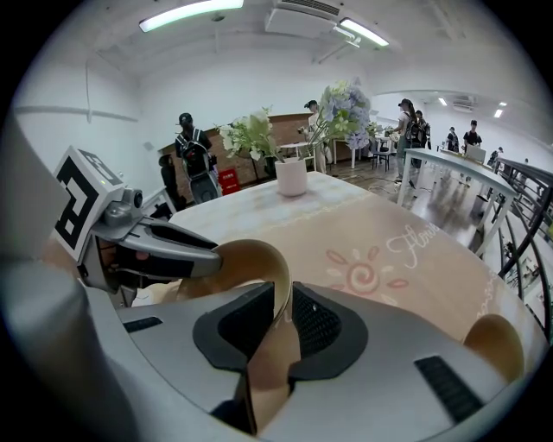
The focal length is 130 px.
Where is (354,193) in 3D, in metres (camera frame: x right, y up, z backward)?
(0.178, 0.064, -0.303)

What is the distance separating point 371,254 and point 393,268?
0.112ft

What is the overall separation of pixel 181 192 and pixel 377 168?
455.7 cm

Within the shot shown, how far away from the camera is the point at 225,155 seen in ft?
7.723

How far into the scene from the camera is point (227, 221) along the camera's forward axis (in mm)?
291

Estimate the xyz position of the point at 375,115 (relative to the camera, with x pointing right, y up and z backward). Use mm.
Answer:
(2533, 2886, -2584)

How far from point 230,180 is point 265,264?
9.244 ft

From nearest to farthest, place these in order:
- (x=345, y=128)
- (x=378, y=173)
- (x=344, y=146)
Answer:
(x=345, y=128) < (x=378, y=173) < (x=344, y=146)

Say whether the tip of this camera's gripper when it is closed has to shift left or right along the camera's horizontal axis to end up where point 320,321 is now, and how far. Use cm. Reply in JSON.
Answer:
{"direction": "right", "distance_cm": 2.8}

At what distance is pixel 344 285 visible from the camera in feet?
0.431

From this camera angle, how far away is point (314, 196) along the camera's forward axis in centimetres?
32.1

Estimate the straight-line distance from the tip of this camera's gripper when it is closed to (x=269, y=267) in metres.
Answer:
0.029

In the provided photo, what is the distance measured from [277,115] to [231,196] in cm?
269.1

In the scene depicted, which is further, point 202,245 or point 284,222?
point 284,222

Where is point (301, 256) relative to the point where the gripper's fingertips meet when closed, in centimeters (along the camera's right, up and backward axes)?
(3.2, 0.0, -7.0)

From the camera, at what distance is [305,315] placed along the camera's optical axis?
7.5 centimetres

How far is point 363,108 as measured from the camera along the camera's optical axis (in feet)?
0.548

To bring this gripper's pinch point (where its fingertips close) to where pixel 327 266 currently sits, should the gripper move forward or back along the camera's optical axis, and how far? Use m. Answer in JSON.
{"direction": "forward", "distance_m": 0.051}

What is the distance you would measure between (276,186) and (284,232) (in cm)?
23.6

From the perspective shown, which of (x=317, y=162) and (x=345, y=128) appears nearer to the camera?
(x=345, y=128)

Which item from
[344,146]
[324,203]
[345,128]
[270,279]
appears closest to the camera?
[270,279]

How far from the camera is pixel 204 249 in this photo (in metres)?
0.125

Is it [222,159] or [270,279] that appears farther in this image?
[222,159]

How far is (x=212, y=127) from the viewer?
1961mm

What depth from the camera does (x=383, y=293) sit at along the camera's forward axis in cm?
11.0

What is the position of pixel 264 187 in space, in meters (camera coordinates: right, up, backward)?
(-0.065, 0.106, -0.432)

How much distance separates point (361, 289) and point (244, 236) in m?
0.201
